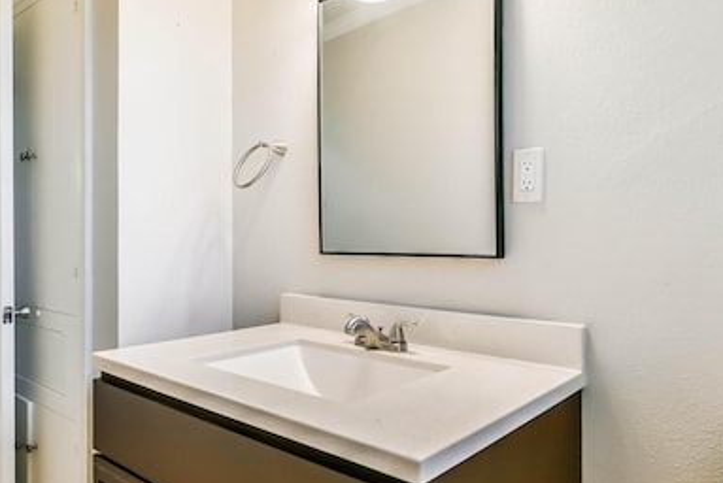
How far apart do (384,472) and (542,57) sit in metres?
0.81

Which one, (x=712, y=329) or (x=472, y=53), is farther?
(x=472, y=53)

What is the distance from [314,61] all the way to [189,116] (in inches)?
16.5

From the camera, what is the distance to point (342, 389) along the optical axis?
1.18 metres

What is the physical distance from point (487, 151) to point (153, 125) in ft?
3.07

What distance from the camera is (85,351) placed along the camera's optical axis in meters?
1.55

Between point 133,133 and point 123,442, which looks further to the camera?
point 133,133

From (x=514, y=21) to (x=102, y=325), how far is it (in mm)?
1274

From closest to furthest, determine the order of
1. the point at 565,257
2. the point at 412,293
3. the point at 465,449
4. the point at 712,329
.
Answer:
the point at 465,449 → the point at 712,329 → the point at 565,257 → the point at 412,293

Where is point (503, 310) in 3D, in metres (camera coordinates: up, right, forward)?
(-0.14, 0.29, 1.09)

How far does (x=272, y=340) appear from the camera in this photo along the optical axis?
1.27m

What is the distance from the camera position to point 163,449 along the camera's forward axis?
3.18ft

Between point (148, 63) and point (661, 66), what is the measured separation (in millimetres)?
1266

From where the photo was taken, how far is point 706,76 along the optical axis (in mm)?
832

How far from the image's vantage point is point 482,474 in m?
0.70

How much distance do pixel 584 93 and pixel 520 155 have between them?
16 cm

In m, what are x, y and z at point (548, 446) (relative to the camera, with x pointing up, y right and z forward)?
(-0.33, 0.31, 0.86)

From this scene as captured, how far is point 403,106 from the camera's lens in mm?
1234

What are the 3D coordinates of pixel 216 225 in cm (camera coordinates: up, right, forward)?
(5, -43, 167)

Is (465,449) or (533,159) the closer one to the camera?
(465,449)

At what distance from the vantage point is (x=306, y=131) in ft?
4.83

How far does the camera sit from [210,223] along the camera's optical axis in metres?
1.65

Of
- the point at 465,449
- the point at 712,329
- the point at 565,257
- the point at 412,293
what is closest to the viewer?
the point at 465,449
